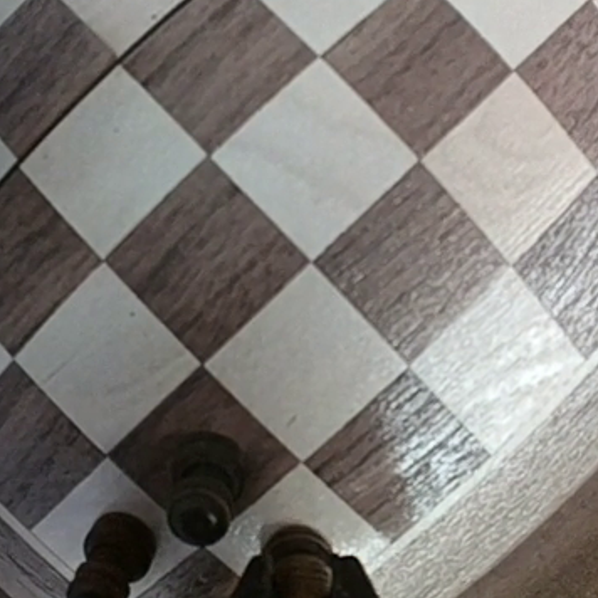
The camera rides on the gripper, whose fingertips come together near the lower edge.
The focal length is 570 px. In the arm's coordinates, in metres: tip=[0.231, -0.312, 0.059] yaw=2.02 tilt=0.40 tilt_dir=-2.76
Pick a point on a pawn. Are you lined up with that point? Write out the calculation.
Pawn: at (120, 546)
Spot straight below the gripper: (306, 580)
Gap right in the image ≈ -0.039 m
Gap up in the image ≈ -0.002 m
Image right, in the arm's axes = (cos(yaw), sin(yaw)) = (cos(2.02), sin(2.02)) = (-0.434, 0.901)
Image up, in the arm's axes = (-sin(yaw), cos(yaw)) = (-0.901, -0.434)
Move = gap right × image right + gap up × image up = -0.039 × (-0.434, 0.901) + (-0.002) × (-0.901, -0.434) = (0.019, -0.034) m
Target = tip + move = (0.231, -0.312) + (0.019, -0.034) = (0.250, -0.346) m
Length of the move = √(0.019² + (-0.034)²) = 0.039 m
Lined up (within 0.02 m)? 0.039 ≥ 0.02, so no
